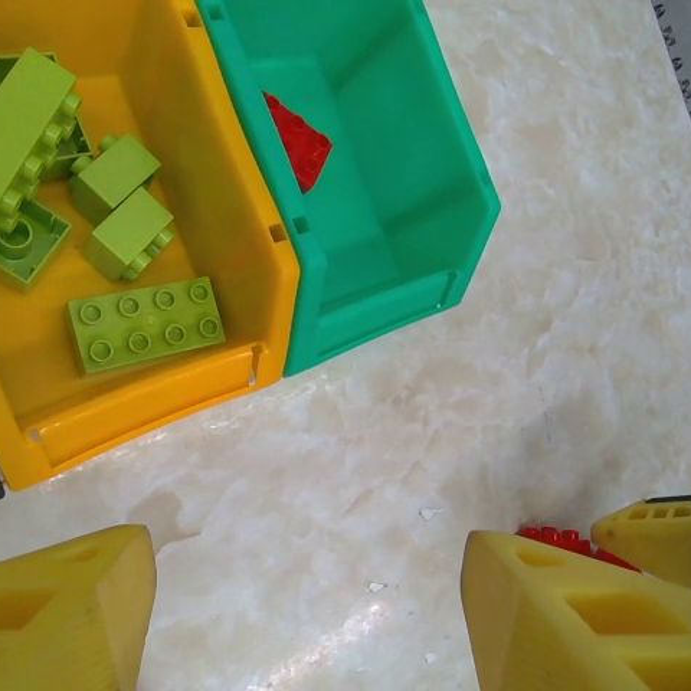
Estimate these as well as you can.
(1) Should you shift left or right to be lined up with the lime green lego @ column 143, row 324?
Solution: left
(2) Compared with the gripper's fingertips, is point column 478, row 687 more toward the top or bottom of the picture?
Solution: bottom
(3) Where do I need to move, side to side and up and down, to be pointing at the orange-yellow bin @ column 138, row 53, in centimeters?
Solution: left by 7.6 centimetres, then up by 8.1 centimetres
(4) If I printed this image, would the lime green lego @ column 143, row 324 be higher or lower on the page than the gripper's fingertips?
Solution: higher
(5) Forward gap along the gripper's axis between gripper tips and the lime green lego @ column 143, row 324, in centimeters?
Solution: about 15.6 centimetres
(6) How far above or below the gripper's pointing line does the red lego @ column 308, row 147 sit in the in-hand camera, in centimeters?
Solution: up by 3.7 centimetres
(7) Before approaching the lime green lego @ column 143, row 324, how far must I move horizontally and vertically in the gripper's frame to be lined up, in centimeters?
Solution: left by 7.2 centimetres, then down by 2.6 centimetres
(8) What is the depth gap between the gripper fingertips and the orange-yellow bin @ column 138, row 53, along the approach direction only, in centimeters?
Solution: about 21.1 centimetres
